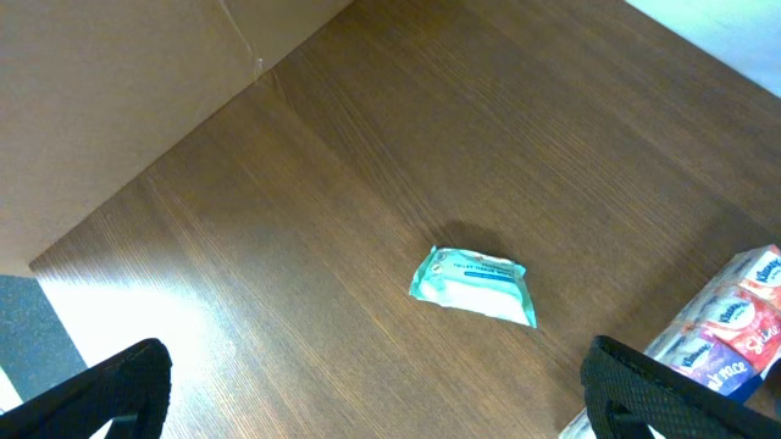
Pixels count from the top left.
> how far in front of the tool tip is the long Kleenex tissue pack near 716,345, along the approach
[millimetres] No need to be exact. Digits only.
188
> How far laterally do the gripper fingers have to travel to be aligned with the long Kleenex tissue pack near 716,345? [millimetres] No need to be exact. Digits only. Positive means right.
283
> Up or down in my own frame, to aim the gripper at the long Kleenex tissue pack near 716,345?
down
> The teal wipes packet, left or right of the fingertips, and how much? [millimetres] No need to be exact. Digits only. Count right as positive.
78
